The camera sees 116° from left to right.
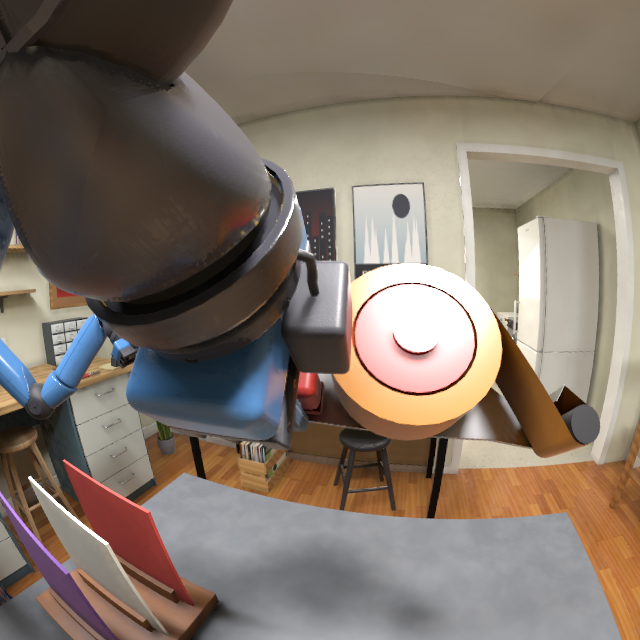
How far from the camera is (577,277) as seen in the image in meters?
2.096

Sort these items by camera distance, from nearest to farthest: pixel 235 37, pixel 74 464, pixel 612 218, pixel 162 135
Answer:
pixel 162 135
pixel 235 37
pixel 74 464
pixel 612 218

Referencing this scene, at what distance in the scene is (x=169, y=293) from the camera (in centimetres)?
6.6

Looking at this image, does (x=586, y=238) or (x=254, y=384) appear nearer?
(x=254, y=384)

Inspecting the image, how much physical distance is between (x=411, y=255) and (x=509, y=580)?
1676 millimetres

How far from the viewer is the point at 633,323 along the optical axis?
135.5 cm

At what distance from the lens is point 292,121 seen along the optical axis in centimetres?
186.9

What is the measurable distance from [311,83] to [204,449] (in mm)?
2703

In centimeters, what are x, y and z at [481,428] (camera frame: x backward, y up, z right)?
(-18.9, -7.4, 11.1)

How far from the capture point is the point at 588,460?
158.3cm

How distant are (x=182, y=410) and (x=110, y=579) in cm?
34.7

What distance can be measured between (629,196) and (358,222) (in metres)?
1.926

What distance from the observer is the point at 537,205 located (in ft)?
11.087

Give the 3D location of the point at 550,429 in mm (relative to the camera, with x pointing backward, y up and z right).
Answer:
(-149, -67, 141)

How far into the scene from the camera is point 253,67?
1.315m

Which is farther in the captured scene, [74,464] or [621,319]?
[621,319]

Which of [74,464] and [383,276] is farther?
[74,464]

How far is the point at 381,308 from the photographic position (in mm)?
190

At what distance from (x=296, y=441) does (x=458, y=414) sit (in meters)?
2.178

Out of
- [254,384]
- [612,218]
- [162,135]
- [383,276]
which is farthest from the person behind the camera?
[612,218]

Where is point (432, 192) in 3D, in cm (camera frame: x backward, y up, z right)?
(-168.6, 75.5, 66.7)

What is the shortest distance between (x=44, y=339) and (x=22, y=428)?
23.73 inches

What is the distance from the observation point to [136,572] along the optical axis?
0.911 feet
